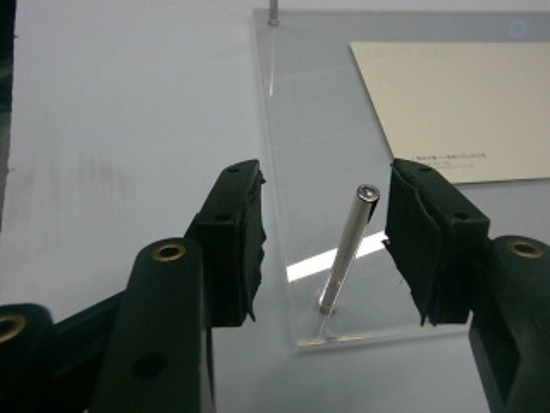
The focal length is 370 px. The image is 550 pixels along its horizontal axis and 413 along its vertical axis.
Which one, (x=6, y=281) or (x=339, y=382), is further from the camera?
(x=6, y=281)

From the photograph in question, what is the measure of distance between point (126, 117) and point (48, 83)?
0.192ft

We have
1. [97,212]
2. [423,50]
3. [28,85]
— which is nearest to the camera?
[97,212]

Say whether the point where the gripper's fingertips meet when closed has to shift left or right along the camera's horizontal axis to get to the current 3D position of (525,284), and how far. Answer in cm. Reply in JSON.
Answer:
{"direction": "right", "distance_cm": 3.1}

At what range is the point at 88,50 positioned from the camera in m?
0.248

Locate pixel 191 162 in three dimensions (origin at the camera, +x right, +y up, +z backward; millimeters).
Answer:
(-41, 22, -189)

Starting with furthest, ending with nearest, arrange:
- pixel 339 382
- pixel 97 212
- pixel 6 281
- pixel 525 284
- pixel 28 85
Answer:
1. pixel 28 85
2. pixel 97 212
3. pixel 6 281
4. pixel 339 382
5. pixel 525 284

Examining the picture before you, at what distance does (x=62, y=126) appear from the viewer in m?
0.203

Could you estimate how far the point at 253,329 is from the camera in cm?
13.7

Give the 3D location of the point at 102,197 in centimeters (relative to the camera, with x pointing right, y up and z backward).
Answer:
(-7.7, 0.4, -17.4)

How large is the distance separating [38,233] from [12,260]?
1.4 cm

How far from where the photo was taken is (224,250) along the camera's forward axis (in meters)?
0.082

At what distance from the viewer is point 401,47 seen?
26.6 cm

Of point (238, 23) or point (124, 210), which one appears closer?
point (124, 210)

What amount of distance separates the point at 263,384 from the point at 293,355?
0.045 feet

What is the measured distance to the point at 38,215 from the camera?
167 mm

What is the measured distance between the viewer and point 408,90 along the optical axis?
9.19 inches

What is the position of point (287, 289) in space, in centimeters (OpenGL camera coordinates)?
(0.5, -3.3, -14.7)

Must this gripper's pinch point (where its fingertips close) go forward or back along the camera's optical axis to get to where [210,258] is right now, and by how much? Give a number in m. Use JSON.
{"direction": "back", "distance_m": 0.025}

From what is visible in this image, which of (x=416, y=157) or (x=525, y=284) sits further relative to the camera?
(x=416, y=157)

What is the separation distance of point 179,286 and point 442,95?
0.223 meters

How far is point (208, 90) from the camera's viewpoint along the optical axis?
0.742 feet

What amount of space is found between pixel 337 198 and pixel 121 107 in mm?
131

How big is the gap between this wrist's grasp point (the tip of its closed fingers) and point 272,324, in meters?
0.059

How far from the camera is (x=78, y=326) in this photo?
6.8 centimetres

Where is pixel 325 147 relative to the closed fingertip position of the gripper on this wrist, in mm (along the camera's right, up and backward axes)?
(15, 27, -92)

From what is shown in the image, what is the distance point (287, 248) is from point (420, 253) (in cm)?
7.8
